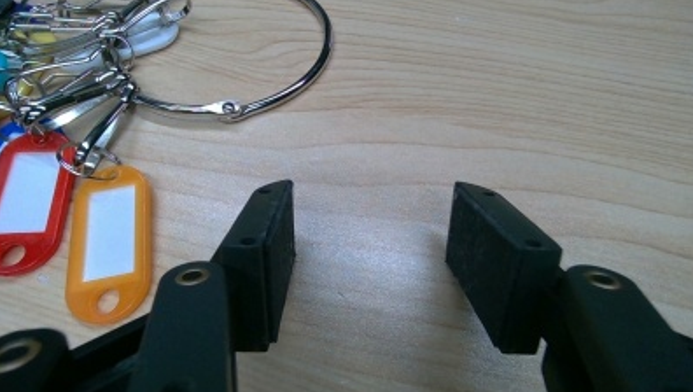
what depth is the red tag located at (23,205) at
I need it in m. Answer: 0.111 meters
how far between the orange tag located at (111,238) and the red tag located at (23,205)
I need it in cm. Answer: 3.1 centimeters
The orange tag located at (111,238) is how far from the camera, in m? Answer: 0.107 meters
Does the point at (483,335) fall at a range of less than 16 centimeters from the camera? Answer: yes
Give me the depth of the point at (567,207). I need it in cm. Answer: 12.3 centimeters
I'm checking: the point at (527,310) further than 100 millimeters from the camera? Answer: no
